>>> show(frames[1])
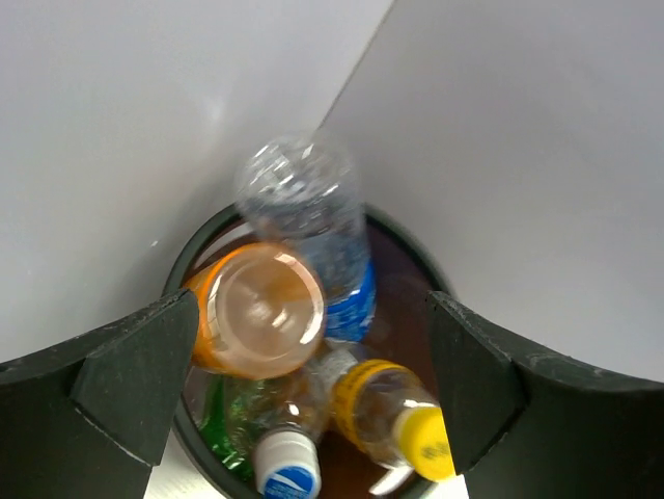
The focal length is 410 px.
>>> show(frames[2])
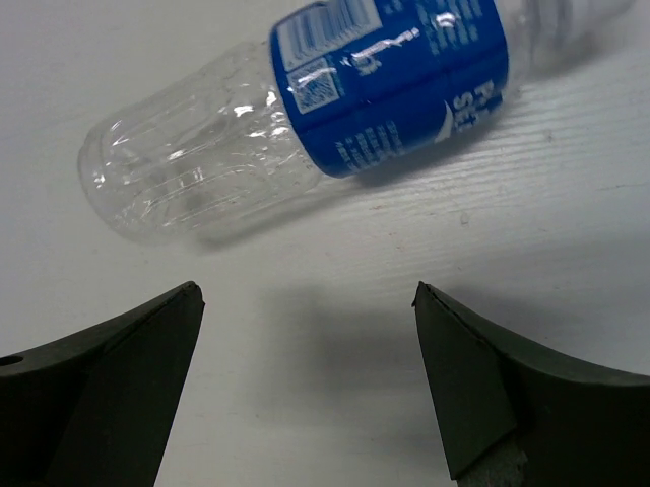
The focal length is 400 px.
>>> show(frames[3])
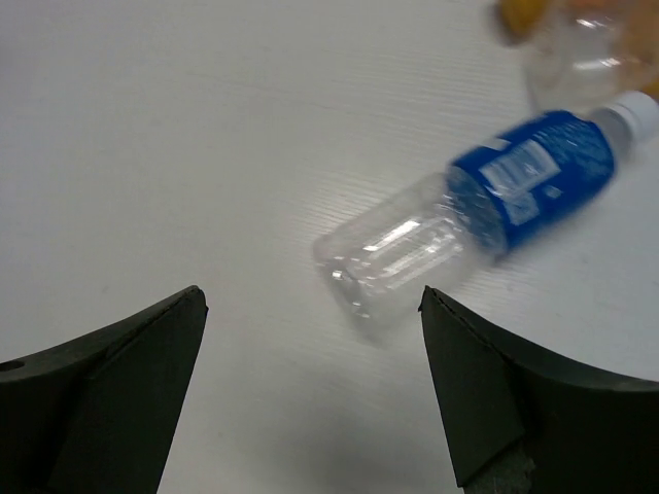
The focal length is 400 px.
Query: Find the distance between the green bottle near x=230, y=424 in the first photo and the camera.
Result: Around 207 mm
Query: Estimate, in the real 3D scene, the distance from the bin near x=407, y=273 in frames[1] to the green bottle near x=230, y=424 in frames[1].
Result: Around 150 mm
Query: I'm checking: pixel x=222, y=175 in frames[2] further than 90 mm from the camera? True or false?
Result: True
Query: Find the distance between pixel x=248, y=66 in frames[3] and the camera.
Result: Around 322 mm
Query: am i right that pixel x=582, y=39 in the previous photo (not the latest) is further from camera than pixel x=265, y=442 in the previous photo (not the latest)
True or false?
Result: False
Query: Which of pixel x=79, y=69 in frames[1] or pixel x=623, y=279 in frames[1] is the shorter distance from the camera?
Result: Pixel x=79, y=69 in frames[1]
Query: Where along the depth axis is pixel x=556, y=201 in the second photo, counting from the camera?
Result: Around 162 mm
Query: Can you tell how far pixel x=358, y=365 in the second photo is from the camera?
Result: Around 197 mm
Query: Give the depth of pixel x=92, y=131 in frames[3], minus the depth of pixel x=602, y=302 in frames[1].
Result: 58 mm
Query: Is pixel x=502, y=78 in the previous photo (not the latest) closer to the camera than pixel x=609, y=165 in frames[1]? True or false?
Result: True
